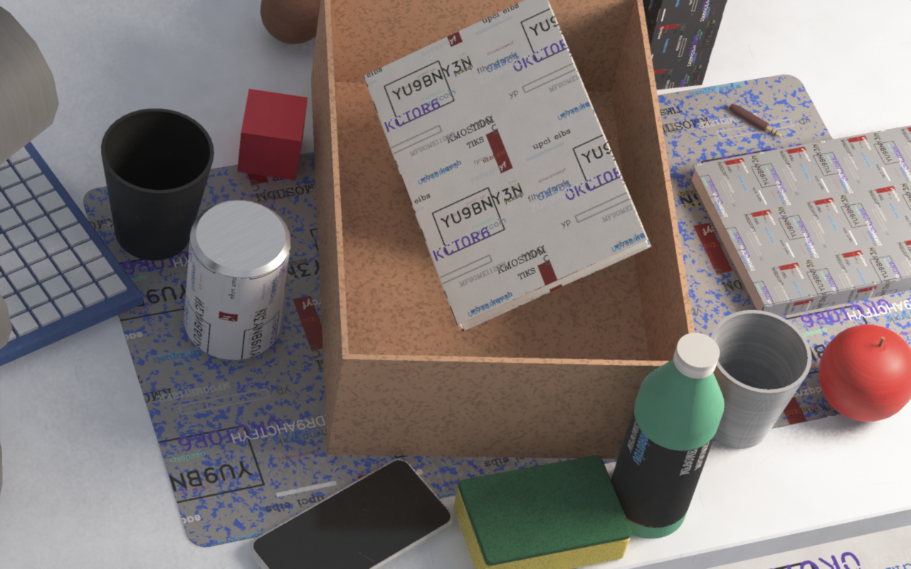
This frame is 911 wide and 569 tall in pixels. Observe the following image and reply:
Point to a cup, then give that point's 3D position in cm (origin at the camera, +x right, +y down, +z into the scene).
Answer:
(760, 365), at (23.4, 6.3, 196.4)

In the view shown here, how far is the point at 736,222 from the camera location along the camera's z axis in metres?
2.077

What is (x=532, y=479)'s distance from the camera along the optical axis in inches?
73.89

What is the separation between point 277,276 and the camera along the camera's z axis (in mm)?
1888

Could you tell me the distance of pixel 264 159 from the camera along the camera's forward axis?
205.3cm

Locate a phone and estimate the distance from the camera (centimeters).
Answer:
(358,524), 186.3 centimeters

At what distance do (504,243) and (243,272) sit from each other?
195 millimetres

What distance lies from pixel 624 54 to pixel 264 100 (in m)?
0.305

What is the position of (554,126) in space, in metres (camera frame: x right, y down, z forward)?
(0.074, -0.118, 1.921)

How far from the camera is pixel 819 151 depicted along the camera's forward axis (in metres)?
2.138

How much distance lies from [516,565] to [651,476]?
0.382 feet

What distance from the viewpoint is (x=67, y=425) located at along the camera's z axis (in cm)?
189.5

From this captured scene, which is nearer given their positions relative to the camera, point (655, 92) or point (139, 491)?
point (139, 491)

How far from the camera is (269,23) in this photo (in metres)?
2.133

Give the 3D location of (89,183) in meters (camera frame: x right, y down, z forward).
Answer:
(-0.293, -0.081, 2.042)

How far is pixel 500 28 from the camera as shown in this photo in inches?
77.22

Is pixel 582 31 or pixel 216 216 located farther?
pixel 582 31

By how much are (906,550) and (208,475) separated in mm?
1100

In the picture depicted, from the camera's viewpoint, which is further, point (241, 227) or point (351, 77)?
point (351, 77)
